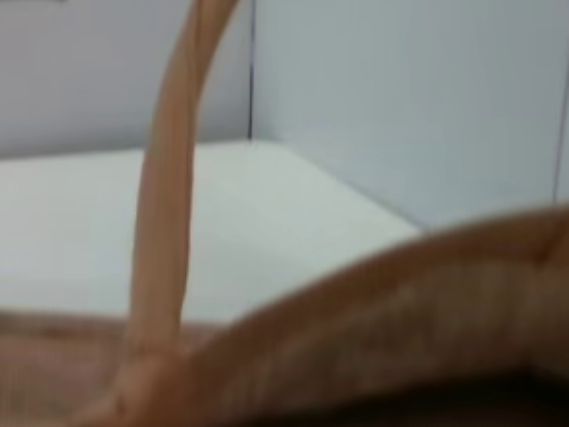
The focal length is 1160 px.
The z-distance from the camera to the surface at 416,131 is 760 millimetres.
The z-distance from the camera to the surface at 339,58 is 837 millimetres.
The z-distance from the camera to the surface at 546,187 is 649 millimetres.
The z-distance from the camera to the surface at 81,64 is 890 millimetres.
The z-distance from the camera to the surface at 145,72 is 917 millimetres.
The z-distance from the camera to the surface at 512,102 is 665 millimetres.
